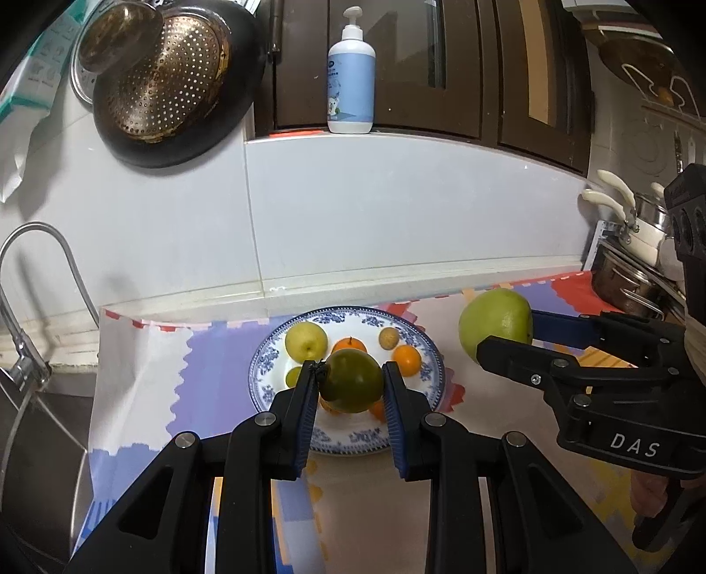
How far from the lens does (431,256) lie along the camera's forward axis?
40.2 centimetres

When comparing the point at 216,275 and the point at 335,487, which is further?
the point at 216,275

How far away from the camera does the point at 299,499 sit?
17.9cm

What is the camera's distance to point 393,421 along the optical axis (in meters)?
0.084

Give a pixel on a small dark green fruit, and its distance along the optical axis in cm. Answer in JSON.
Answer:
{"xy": [353, 381], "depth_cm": 10.2}

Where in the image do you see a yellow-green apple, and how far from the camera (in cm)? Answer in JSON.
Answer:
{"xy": [306, 340], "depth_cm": 29.2}

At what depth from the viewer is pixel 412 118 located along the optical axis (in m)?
0.340

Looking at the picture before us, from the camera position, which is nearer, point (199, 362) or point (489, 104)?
point (199, 362)

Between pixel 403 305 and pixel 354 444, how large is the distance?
0.765ft

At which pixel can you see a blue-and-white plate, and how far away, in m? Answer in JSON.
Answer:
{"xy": [430, 353], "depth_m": 0.310}

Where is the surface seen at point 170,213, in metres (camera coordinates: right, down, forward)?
(-0.227, -0.110, 0.277)

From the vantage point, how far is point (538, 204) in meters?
0.388

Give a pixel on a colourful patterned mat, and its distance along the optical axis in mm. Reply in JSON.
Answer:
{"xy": [146, 375], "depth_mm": 279}

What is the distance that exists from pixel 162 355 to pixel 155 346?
18 millimetres

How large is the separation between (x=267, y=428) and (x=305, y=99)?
1.279 ft

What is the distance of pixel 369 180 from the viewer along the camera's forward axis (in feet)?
1.044

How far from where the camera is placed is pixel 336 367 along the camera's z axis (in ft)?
0.345

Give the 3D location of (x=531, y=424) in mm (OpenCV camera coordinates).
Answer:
(199, 136, 224)

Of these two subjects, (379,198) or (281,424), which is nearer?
(281,424)

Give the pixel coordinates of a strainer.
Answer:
[172,80]

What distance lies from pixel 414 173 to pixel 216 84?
0.872 feet

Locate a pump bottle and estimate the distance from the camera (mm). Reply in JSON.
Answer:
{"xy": [351, 75], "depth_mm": 242}

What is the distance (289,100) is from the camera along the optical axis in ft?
0.960
